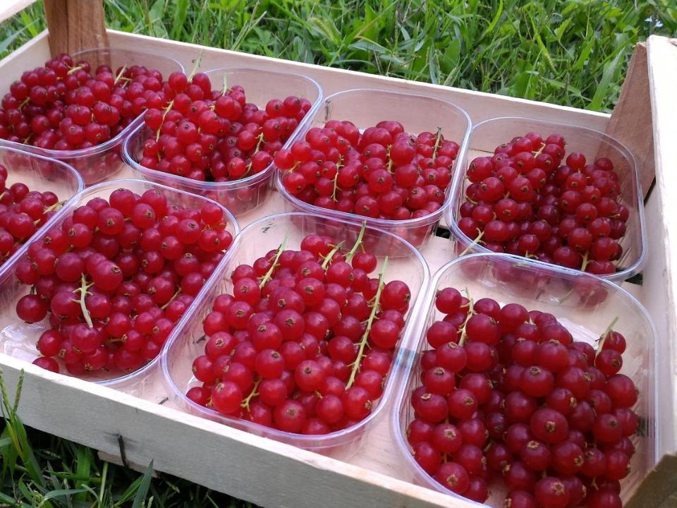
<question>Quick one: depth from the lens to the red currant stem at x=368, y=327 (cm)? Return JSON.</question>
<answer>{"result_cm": 41.1}</answer>
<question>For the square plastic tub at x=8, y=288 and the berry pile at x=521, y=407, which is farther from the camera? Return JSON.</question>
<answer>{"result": "square plastic tub"}</answer>
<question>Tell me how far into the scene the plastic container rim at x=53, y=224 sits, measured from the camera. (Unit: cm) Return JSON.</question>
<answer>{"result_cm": 47.0}</answer>
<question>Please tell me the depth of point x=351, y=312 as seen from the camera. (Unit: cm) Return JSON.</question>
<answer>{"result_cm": 41.9}</answer>
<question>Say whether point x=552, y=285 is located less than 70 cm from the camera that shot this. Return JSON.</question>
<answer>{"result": true}</answer>
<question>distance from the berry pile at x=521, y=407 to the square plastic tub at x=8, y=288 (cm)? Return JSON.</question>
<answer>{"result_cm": 24.4}</answer>
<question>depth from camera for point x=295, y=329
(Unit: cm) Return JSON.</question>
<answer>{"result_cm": 38.9}</answer>
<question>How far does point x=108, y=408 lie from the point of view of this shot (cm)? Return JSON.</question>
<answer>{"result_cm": 38.7}</answer>
